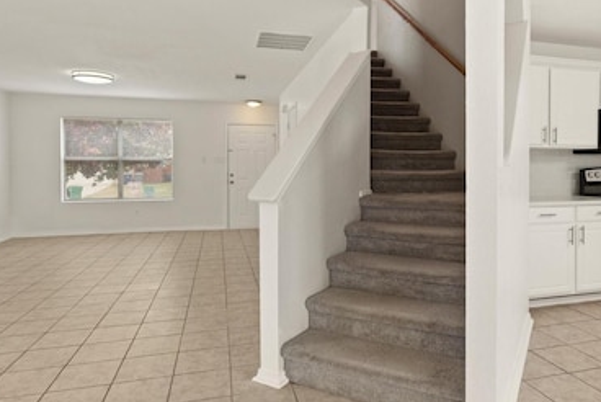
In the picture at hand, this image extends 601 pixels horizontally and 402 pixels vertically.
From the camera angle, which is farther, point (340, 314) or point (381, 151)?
point (381, 151)

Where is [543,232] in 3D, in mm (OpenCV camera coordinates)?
(2093, 267, 3680)

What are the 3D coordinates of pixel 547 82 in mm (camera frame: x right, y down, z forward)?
(2331, -1115, 3900)

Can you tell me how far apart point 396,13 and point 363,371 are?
447 centimetres

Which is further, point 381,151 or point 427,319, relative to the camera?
point 381,151

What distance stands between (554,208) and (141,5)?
12.3ft

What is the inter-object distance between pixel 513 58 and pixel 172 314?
327cm

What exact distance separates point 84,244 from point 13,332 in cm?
407

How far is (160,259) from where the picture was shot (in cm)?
623

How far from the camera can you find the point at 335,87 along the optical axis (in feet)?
10.3

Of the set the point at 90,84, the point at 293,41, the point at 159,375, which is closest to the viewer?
the point at 159,375

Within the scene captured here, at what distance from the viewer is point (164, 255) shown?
6.45m

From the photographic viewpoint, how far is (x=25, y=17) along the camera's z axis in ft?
12.4

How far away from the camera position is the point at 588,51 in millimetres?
4262

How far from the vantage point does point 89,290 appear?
4.78 metres

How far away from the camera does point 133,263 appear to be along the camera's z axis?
596cm

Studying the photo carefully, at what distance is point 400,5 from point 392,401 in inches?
183

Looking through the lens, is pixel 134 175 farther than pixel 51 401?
Yes

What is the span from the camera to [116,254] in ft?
21.8

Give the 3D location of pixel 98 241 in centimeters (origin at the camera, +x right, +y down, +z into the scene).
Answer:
(-324, 61, 778)

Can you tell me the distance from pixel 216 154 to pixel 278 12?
5.54m

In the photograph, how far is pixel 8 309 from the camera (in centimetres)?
421

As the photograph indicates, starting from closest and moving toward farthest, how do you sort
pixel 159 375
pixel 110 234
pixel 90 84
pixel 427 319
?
pixel 427 319 < pixel 159 375 < pixel 90 84 < pixel 110 234
